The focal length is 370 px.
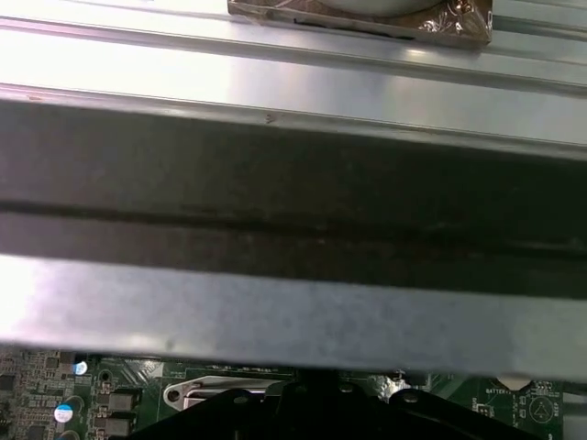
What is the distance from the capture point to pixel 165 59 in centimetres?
21.3

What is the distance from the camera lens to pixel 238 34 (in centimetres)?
21.6

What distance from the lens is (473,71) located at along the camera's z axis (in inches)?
8.91

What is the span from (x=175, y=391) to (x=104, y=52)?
191mm

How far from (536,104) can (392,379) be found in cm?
19.2

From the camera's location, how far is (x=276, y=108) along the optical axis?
8.51 inches

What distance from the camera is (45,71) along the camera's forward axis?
20.5 cm

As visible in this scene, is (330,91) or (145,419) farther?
(330,91)

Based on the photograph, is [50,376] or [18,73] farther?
[18,73]

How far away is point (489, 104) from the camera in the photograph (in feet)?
0.739

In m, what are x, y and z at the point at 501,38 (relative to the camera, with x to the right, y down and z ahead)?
(0.134, -0.118, 0.229)

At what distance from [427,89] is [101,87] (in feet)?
0.640

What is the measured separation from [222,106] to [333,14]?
8.5cm

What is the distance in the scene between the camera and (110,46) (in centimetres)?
21.1

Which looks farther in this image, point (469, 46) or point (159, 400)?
point (469, 46)

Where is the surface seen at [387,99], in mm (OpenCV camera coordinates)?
(59, -76, 222)

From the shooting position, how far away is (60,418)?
155mm

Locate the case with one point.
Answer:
[293, 183]
